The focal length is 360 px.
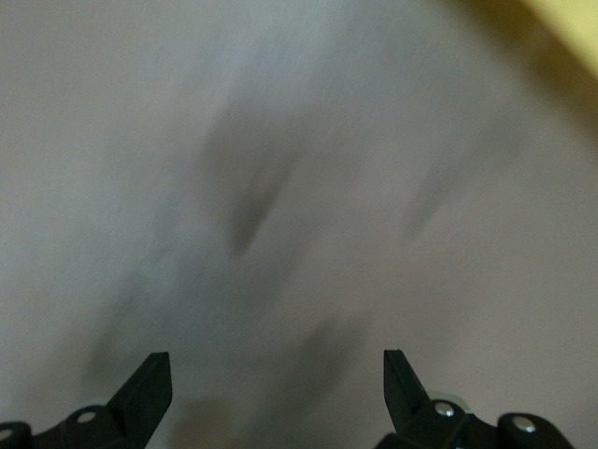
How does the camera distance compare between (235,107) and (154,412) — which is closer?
(154,412)

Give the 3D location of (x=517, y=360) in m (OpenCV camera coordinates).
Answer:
(0.148, 0.092, 0.245)

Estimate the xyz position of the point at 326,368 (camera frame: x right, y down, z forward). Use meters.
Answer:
(0.016, 0.092, 0.233)

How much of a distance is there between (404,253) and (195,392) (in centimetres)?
15.8

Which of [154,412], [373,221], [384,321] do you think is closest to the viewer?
[154,412]

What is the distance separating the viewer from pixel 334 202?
0.195 meters

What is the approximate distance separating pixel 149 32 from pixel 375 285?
0.572ft

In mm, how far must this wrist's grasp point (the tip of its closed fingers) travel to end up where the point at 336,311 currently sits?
64

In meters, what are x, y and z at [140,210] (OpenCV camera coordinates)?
(-0.083, -0.008, 0.187)

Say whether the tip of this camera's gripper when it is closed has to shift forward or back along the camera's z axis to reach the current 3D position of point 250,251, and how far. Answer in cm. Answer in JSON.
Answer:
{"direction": "forward", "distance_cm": 3.7}

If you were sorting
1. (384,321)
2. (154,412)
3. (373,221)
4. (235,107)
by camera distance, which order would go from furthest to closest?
1. (384,321)
2. (373,221)
3. (235,107)
4. (154,412)

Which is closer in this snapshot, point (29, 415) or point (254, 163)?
point (254, 163)

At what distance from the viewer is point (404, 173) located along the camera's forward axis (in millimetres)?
193

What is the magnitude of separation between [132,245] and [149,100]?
7.6 cm

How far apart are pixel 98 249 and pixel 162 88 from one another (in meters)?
0.091

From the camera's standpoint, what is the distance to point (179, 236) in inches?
7.63

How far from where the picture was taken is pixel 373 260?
0.209 metres

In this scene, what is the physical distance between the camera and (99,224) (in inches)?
7.39

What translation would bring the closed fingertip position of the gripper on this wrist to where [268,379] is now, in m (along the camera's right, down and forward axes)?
(-0.010, 0.039, 0.068)

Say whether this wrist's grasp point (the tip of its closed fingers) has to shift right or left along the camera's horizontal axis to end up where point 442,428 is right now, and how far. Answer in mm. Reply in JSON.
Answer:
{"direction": "right", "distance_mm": 48}

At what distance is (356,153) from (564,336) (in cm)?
19.4

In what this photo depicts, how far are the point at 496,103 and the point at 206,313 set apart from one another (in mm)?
195

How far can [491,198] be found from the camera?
202 millimetres

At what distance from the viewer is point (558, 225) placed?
21.2cm

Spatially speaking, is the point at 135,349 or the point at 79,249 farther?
the point at 135,349

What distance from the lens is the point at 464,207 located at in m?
0.202

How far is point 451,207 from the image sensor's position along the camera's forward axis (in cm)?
20.2
